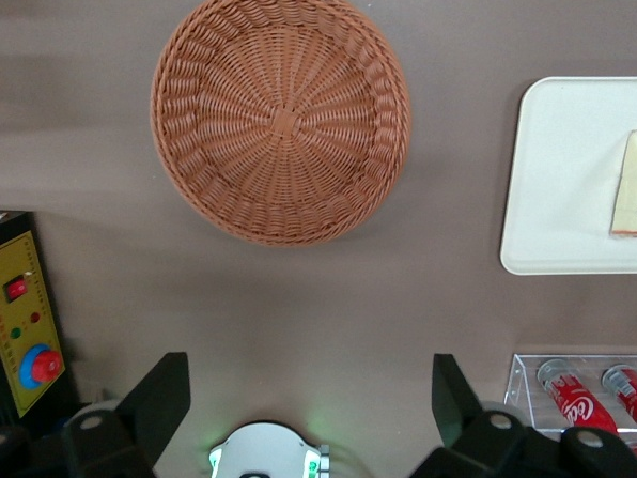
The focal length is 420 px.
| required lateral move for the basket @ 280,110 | left |
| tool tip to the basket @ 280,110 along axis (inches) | 14.3 |
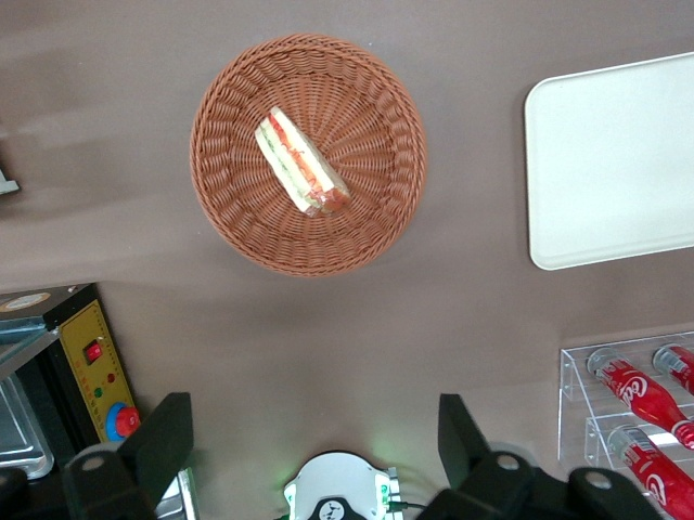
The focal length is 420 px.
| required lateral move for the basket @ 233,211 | left |
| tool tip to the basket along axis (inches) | 16.4 |
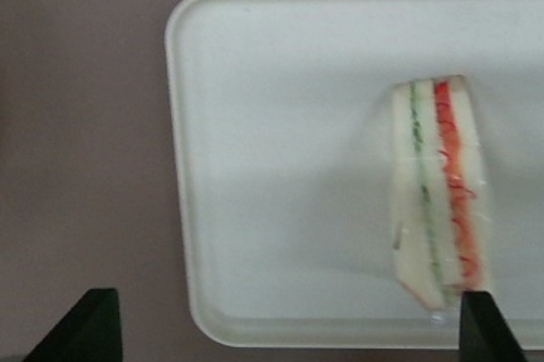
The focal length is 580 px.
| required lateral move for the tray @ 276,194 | left |
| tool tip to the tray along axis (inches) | 9.8 |
